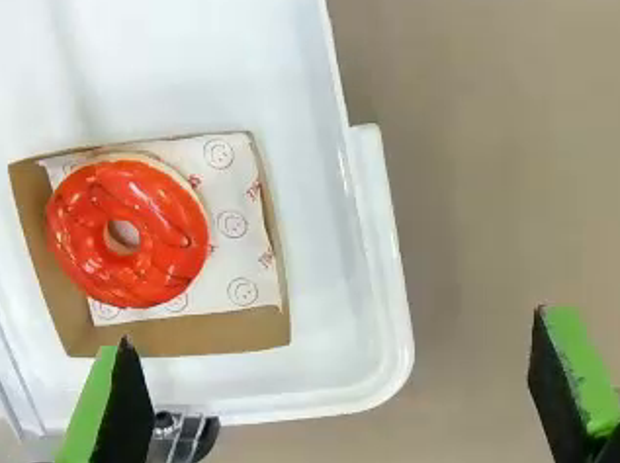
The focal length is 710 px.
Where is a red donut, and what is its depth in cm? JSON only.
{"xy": [124, 186], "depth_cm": 36.9}
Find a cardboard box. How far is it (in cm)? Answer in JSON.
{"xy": [255, 331], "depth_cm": 39.9}
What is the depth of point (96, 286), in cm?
38.8
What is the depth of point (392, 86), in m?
0.378
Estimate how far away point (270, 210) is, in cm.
38.6
